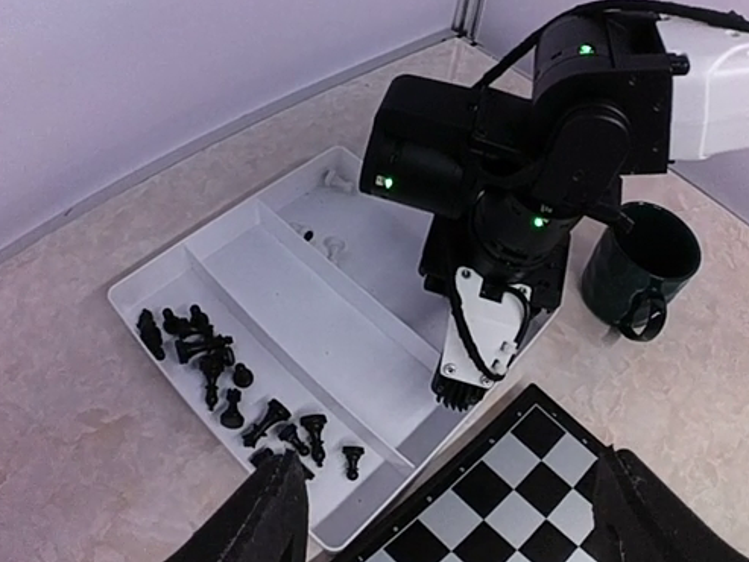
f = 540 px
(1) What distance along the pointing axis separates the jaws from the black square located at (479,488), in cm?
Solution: 15.7 cm
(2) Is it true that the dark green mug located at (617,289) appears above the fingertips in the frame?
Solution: Yes
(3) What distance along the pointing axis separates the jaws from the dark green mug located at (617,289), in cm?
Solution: 30.2 cm
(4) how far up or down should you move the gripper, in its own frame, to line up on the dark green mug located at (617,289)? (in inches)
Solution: Down: 6.4 in
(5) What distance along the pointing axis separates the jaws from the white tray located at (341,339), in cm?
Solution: 26.8 cm
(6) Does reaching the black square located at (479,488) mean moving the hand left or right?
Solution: Right
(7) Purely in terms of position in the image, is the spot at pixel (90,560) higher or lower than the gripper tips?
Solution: Lower
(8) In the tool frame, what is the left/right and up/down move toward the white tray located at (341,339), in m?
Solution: Left: 0.080 m, down: 0.185 m
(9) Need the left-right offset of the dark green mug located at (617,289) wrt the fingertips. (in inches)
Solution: Right: 5.9 in
